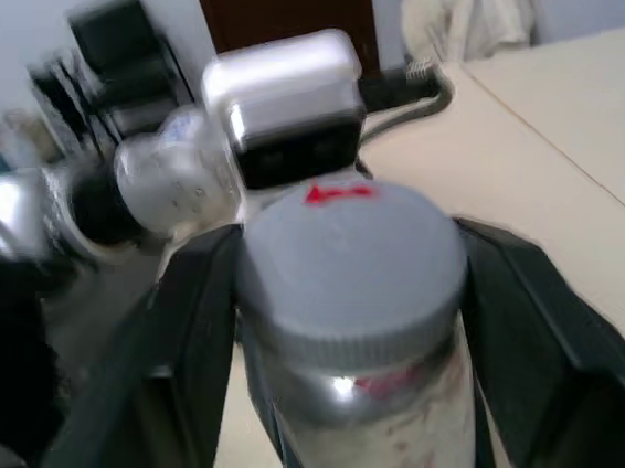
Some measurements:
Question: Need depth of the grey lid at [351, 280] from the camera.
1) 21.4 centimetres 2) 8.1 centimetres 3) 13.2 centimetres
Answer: 2) 8.1 centimetres

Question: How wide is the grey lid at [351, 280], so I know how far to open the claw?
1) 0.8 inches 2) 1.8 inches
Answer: 2) 1.8 inches

